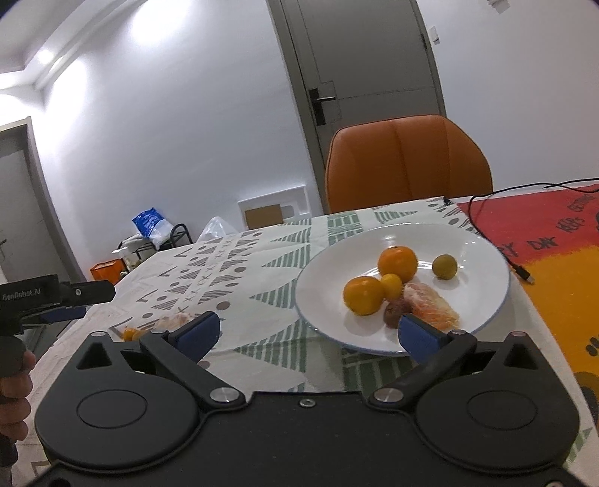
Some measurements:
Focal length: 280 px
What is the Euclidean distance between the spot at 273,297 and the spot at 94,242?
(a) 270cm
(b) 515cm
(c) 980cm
a
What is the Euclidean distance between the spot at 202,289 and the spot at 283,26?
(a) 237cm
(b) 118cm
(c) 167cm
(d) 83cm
c
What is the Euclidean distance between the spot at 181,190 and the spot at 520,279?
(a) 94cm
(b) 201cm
b
